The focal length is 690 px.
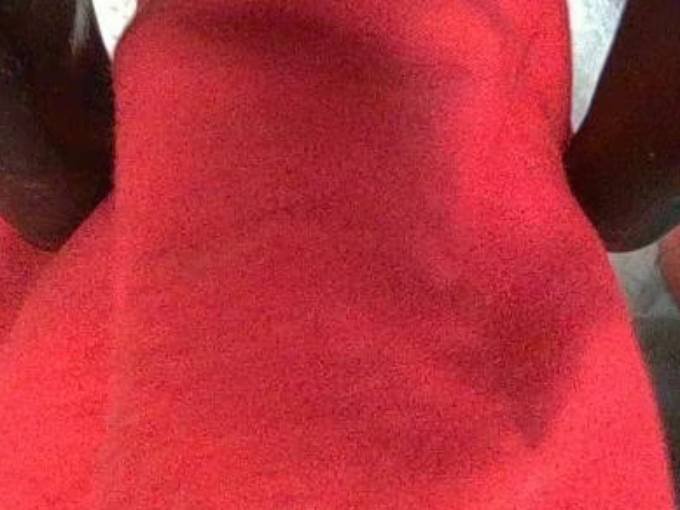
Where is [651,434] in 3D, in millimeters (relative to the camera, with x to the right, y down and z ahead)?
(32, 18, 73)

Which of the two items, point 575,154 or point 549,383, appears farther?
point 575,154

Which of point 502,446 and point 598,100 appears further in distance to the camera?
point 598,100

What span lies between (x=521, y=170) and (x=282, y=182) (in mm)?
30

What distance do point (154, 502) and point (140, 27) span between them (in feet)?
0.165

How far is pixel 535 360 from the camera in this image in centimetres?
6.5

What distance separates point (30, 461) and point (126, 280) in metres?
0.022

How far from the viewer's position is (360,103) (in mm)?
67

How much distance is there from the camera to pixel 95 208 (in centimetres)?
7.4

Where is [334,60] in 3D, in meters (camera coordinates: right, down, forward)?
(-0.001, -0.020, 0.069)

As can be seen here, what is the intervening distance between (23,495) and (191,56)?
4.8 centimetres

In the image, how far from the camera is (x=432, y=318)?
62 millimetres

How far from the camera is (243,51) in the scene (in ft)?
0.223

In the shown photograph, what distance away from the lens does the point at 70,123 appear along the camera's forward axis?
2.49 inches

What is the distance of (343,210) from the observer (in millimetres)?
62

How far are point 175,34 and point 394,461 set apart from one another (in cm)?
4.9

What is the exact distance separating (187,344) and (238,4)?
0.037m

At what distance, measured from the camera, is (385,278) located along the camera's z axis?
6.1 cm

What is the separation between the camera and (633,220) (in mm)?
87

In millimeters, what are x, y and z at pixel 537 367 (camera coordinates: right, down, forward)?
(18, 10, 65)
